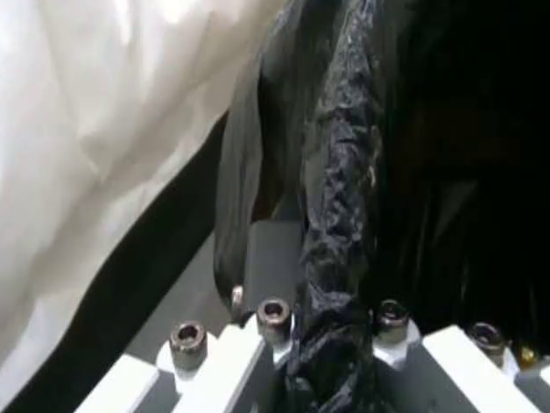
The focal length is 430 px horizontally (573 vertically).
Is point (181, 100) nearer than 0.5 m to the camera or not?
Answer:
Yes
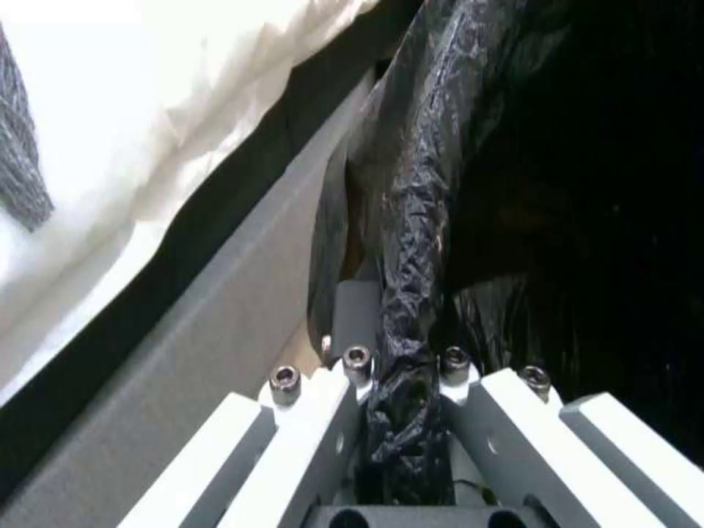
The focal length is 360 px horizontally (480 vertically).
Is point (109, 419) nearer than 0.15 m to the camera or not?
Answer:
No
